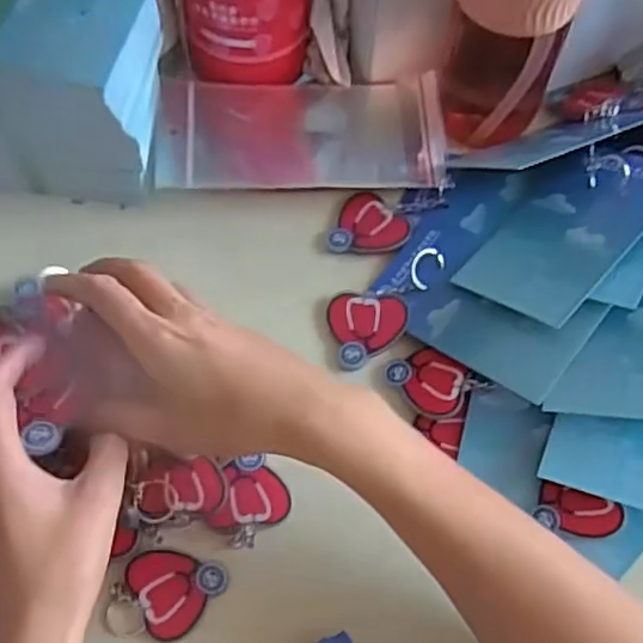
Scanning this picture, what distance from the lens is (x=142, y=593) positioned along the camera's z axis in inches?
14.74

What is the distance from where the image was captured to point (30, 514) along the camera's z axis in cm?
31.1

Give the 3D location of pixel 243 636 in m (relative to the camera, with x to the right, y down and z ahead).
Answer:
(-0.043, 0.175, 0.375)

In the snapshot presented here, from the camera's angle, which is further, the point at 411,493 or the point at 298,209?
the point at 298,209

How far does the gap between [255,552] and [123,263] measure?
17.3cm

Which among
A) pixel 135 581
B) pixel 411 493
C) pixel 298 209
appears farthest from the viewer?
pixel 298 209

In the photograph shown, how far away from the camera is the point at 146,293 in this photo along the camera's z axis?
0.37m

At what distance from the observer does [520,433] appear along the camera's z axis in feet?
1.37

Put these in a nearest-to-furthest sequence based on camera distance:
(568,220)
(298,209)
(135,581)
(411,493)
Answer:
(411,493)
(135,581)
(568,220)
(298,209)

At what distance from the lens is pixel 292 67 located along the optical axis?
561mm

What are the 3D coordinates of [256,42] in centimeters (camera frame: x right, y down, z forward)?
(-4.4, -18.3, 52.8)

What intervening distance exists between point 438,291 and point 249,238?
0.433 feet

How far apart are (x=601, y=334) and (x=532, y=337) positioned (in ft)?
0.13

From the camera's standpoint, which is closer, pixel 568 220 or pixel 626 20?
pixel 568 220

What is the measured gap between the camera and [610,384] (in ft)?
1.33

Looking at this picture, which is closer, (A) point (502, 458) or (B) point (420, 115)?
(A) point (502, 458)

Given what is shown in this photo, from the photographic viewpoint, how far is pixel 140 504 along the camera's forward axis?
0.39 metres

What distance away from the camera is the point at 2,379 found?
34.6 cm

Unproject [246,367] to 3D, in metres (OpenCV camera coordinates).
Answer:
(-0.034, 0.023, 0.333)

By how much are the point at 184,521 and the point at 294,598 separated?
0.08m

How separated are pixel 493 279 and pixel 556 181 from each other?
90mm

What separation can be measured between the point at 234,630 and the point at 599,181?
35.3 centimetres

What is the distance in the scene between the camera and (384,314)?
0.46 m
